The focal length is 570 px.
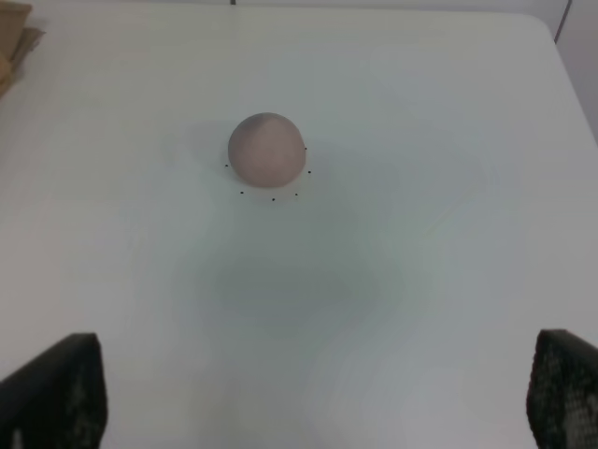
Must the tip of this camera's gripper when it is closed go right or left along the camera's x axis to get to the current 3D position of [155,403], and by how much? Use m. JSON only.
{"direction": "left", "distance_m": 0.097}

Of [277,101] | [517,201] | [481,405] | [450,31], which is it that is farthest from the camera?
[450,31]

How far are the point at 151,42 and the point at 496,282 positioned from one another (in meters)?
0.443

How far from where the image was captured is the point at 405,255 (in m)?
0.459

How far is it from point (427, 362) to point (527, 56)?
41.3 cm

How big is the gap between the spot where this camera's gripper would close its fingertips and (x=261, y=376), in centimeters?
27.9

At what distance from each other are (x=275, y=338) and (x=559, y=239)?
25.2cm

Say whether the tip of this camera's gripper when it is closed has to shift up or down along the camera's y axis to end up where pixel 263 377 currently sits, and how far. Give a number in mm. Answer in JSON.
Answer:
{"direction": "down", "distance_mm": 73}

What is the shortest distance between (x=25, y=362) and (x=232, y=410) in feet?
0.951

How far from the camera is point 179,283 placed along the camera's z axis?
0.433 metres

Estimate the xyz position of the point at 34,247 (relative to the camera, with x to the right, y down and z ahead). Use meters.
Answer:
(-0.209, 0.017, 0.449)

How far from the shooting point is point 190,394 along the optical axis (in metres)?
0.379

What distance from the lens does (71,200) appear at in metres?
0.482

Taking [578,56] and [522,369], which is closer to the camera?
[522,369]

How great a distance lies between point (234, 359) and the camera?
0.395 metres

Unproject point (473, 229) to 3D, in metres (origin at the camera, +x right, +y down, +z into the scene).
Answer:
(0.144, 0.004, 0.479)

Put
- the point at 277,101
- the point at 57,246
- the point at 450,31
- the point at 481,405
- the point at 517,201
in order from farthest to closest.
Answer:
the point at 450,31 → the point at 277,101 → the point at 517,201 → the point at 57,246 → the point at 481,405

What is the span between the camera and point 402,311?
42.5cm

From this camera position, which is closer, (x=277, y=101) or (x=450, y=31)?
(x=277, y=101)

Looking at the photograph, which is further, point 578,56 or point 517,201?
point 578,56

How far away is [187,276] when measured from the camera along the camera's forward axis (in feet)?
1.437

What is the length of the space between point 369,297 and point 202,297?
0.126m

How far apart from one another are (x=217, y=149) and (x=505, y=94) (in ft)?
1.008

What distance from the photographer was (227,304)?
42.3 centimetres

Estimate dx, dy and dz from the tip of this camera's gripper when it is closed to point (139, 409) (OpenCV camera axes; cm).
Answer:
(-10.7, 8.9, 25.1)

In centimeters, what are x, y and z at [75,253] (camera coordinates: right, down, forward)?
(-17.6, 2.2, 44.7)

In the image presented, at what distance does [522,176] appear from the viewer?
20.57 inches
